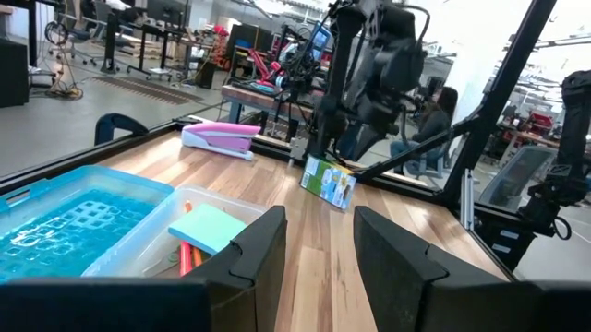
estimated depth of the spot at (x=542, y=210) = 72.1 cm
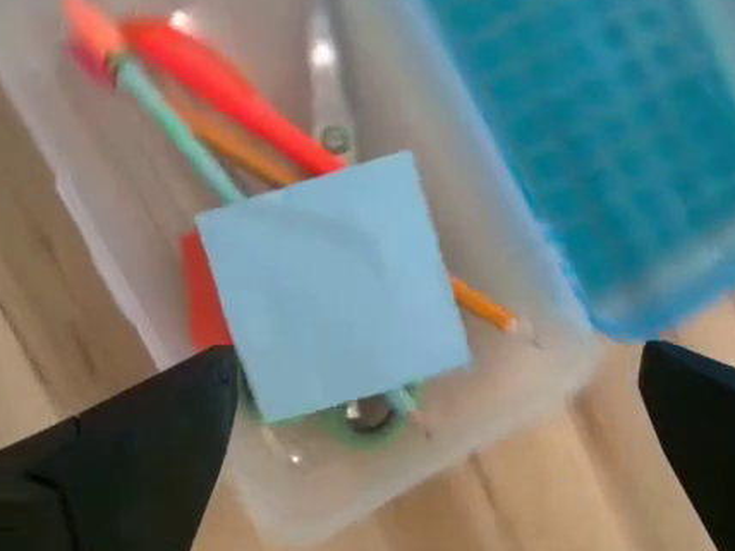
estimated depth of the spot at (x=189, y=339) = 21.5 cm
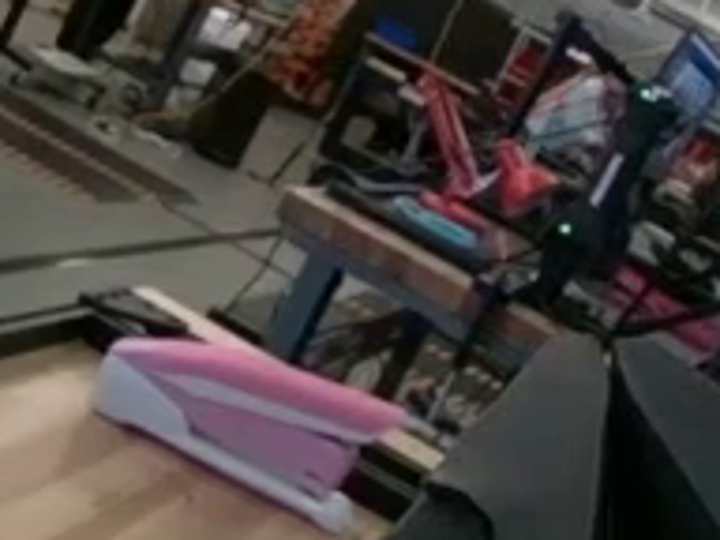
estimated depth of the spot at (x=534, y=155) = 226.1 cm
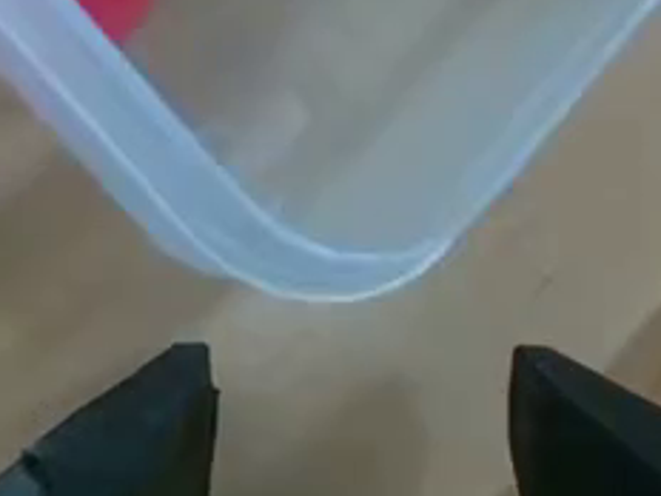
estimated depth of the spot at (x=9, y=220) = 10.8 cm
